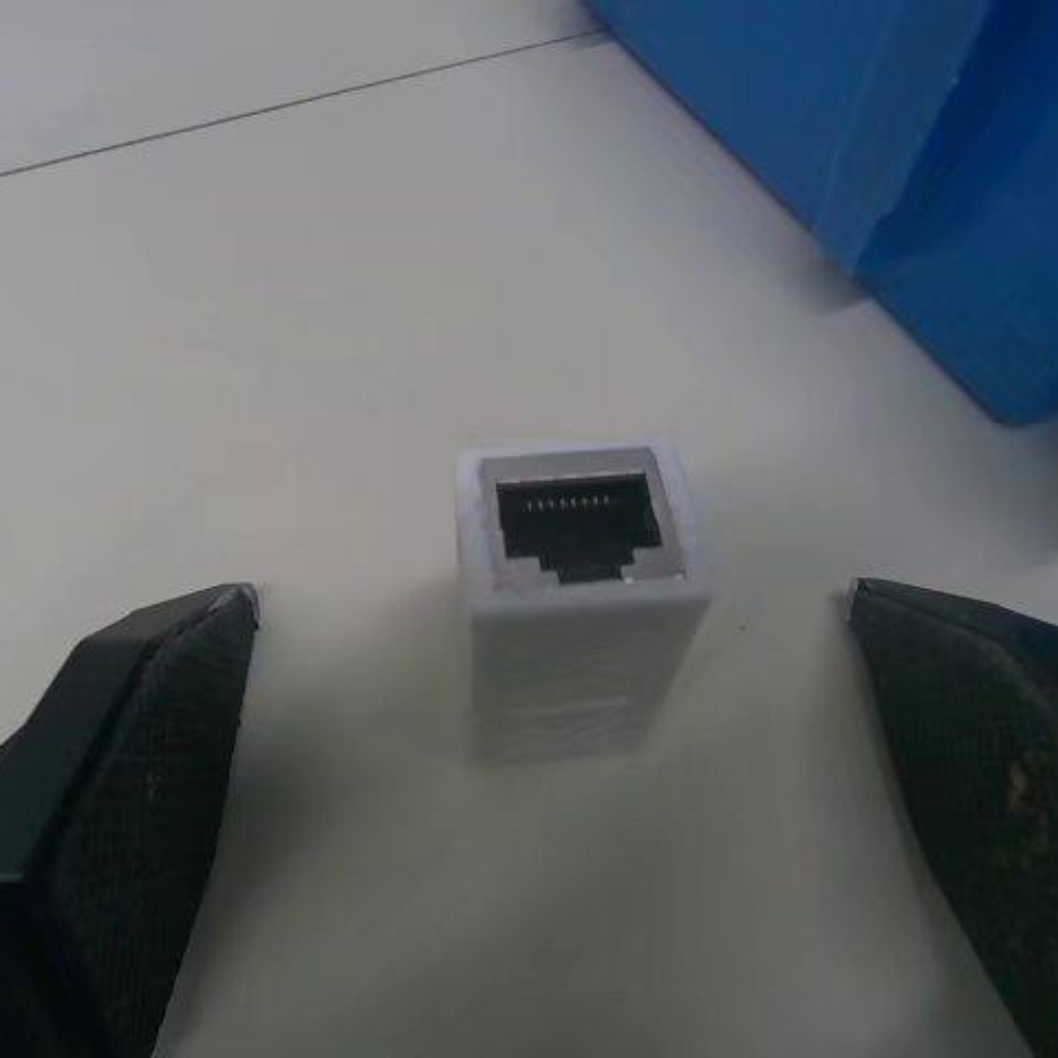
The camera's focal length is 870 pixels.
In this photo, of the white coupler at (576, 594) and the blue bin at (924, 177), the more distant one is the blue bin.
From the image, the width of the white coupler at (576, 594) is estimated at 2.1 cm.
